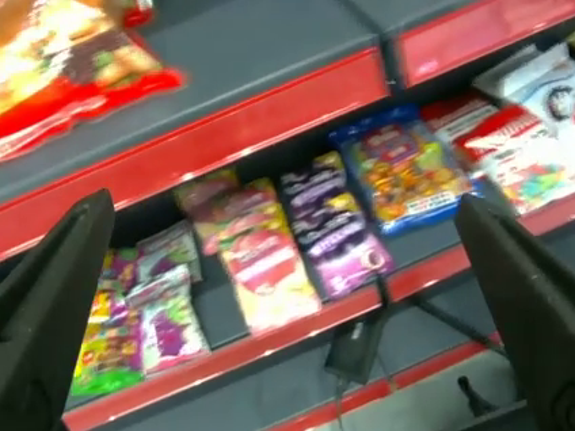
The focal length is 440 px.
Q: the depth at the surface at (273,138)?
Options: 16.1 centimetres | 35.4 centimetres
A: 35.4 centimetres
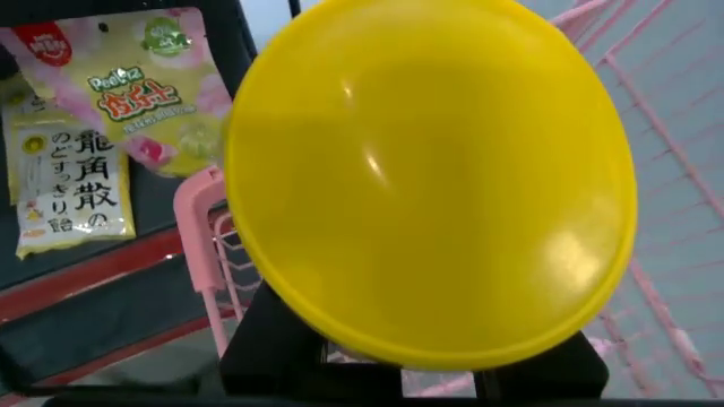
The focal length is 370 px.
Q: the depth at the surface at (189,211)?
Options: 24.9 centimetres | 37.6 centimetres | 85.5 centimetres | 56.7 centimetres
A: 24.9 centimetres
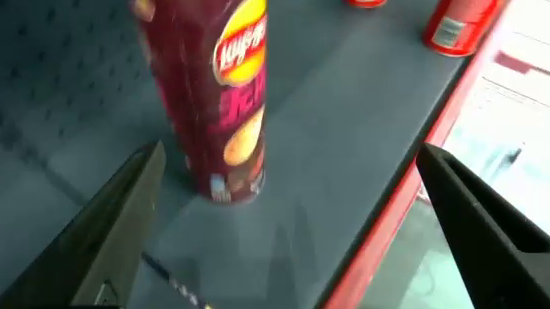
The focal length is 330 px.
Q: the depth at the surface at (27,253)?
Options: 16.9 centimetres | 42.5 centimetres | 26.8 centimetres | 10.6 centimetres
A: 26.8 centimetres
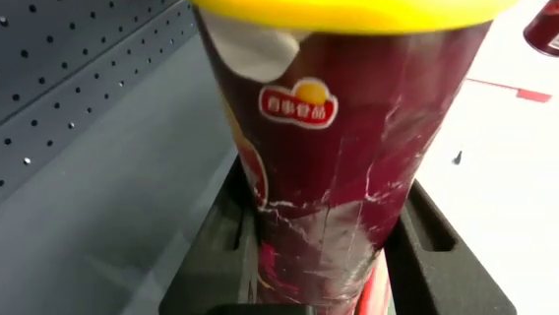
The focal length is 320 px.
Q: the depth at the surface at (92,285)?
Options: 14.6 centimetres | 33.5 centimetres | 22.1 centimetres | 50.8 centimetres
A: 22.1 centimetres
